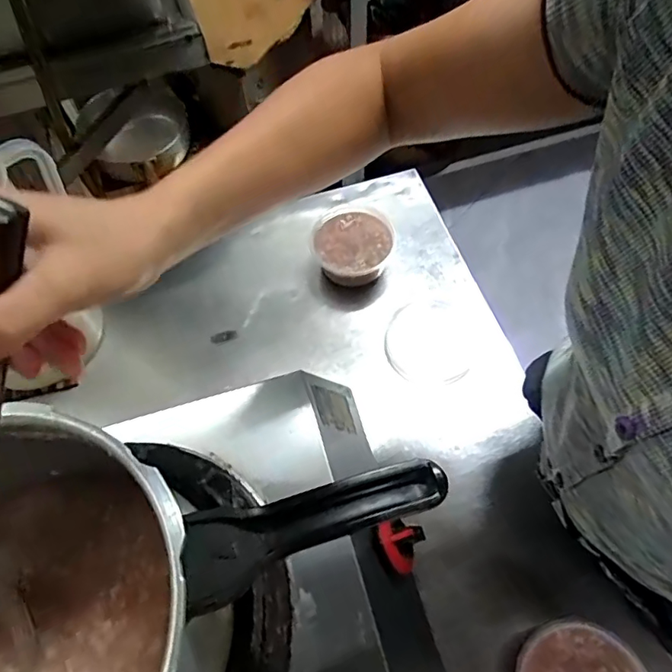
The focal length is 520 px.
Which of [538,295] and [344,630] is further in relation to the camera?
[538,295]

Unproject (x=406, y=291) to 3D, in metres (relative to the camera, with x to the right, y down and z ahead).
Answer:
(0.099, -0.062, 0.726)

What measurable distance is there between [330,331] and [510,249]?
1.095 m

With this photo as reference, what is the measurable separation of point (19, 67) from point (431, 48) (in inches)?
19.86

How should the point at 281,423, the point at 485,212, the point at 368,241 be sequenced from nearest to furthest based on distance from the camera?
the point at 281,423
the point at 368,241
the point at 485,212

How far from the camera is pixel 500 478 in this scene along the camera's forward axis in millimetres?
588

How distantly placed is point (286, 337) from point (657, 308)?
20.31 inches

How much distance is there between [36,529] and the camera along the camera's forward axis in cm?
36.8

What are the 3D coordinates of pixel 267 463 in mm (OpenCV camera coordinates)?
(-65, 121, 490)

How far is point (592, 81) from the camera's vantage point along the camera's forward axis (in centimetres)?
26.4

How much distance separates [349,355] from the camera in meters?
0.708

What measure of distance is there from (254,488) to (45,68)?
50.5cm

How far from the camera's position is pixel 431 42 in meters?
0.336

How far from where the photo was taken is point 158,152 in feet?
3.613

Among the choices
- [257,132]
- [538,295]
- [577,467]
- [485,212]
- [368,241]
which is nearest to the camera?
[257,132]

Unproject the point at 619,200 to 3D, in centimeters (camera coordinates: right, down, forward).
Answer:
(14.0, -6.7, 25.5)

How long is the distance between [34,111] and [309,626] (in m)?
0.646

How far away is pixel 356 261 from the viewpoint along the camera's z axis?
0.678 metres

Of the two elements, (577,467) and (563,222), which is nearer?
(577,467)

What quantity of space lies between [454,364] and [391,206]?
27.0 cm

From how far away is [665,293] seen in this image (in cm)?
24.4

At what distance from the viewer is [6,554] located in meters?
0.356

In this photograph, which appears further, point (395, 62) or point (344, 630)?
point (344, 630)
